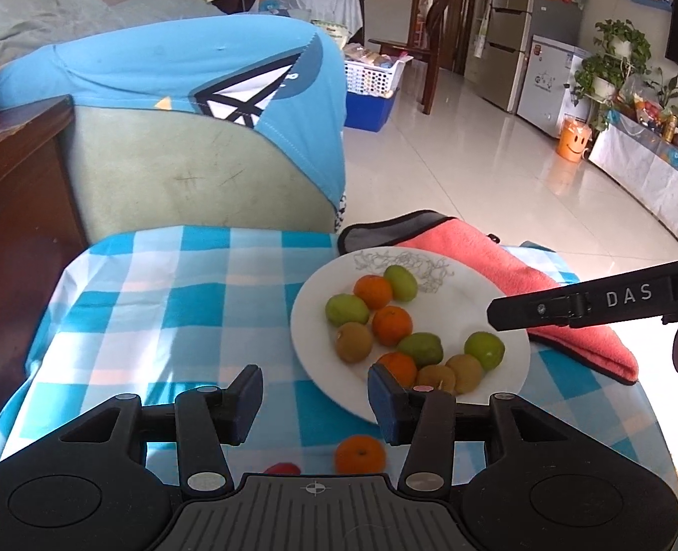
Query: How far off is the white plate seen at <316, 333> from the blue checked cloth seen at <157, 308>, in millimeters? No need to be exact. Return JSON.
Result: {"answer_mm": 151}
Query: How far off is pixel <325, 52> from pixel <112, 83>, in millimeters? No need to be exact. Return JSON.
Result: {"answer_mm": 214}
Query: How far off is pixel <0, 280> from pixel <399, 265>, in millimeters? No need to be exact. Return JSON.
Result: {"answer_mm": 353}
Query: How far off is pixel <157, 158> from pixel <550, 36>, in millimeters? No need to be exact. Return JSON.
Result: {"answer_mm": 3175}
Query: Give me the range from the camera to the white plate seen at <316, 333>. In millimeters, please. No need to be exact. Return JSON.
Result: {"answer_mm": 291}
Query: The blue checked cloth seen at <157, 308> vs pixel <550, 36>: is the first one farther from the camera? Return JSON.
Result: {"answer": false}
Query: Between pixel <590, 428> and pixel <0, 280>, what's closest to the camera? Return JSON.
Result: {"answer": "pixel <0, 280>"}
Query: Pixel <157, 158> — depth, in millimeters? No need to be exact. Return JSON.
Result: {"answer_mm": 348}
